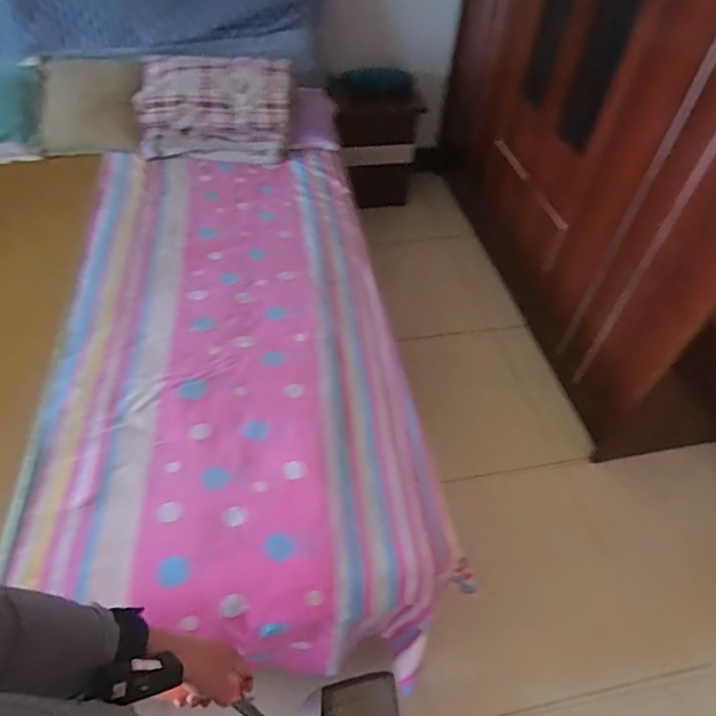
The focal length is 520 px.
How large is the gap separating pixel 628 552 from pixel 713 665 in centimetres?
32.5

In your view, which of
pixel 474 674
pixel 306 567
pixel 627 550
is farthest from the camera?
pixel 627 550

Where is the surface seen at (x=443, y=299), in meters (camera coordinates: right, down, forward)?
(0.395, -0.271, 2.422)

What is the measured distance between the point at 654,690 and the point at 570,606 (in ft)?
0.839

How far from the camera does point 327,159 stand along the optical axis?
5.931ft

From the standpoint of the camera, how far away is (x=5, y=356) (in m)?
1.402

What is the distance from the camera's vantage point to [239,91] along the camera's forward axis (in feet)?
5.485

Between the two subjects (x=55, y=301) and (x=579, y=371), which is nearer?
(x=55, y=301)

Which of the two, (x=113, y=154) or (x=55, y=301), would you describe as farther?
(x=113, y=154)

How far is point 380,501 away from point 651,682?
3.120ft

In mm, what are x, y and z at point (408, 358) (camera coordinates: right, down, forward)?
(180, 2, 1867)

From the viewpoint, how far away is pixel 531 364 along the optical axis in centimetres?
191.0

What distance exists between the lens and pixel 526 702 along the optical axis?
4.293 ft

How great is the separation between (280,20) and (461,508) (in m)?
1.764

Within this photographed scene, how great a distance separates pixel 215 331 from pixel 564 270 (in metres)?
1.232

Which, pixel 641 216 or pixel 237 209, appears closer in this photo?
pixel 641 216

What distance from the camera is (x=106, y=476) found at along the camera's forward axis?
3.445 feet

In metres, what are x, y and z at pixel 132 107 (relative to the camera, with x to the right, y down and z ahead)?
(-0.703, -0.781, 1.631)

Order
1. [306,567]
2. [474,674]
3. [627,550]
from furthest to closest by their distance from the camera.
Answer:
[627,550] > [474,674] > [306,567]

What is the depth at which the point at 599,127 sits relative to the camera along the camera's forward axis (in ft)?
5.227

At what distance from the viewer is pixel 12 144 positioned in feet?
5.226

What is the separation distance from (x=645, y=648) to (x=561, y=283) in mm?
1141

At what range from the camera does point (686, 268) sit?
1347 millimetres
